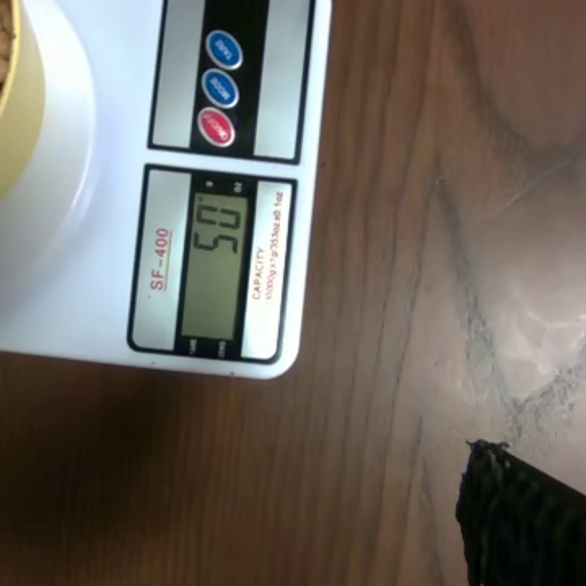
[INFO] lateral correction for the scale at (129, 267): left
[INFO] the display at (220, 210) distance from viewpoint: 19.6 cm
[INFO] fingertips to the scale along approach axis: 10.8 cm
